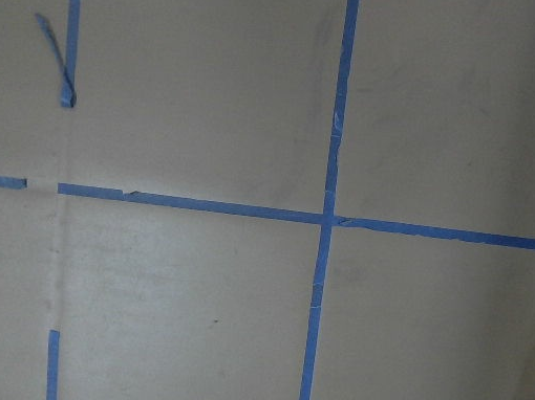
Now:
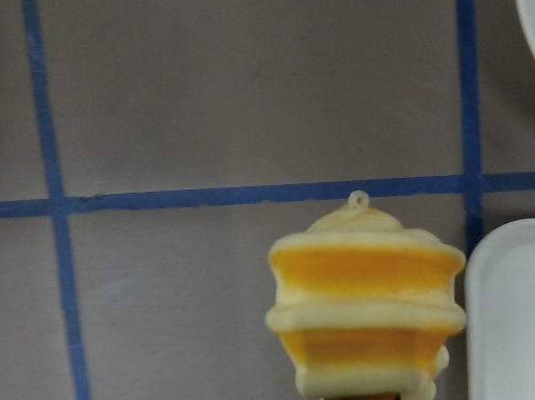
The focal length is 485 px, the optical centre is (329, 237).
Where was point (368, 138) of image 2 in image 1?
[524, 213]
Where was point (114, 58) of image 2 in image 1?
[384, 138]
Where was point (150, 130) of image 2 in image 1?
[396, 185]
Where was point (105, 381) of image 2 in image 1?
[330, 332]
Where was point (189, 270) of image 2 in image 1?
[400, 272]
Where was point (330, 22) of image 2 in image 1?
[517, 143]
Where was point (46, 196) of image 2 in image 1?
[322, 212]
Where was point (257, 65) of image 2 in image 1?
[469, 159]
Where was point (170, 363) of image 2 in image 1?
[374, 327]
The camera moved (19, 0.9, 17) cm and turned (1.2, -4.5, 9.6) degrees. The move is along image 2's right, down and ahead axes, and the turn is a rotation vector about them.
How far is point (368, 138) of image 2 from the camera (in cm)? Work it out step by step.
Same point in image 1: (524, 213)
Lens distortion: small
Corrected for the turn = (524, 213) rotated by (-1.2, 4.5, -9.6) degrees = (563, 186)
Disparity in x = 563 − 368 = 195 px
Pixels from centre = 563 − 329 = 234 px
Depth = (focal length × move right − pixels from centre × move ahead) ÷ disparity = (485 × 19 − 234 × 17) ÷ 195 = (9215 − 3978) ÷ 195 = 5237 ÷ 195 = 26.9 cm
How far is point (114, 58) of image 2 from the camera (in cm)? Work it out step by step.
Same point in image 1: (384, 138)
Lens distortion: small
Corrected for the turn = (384, 138) rotated by (-1.2, 4.5, -9.6) degrees = (406, 136)
Disparity in x = 406 − 114 = 292 px
Pixels from centre = 406 − 329 = 77 px
Depth = (focal length × move right − pixels from centre × move ahead) ÷ disparity = (485 × 19 − 77 × 17) ÷ 292 = (9215 − 1309) ÷ 292 = 7906 ÷ 292 = 27.1 cm
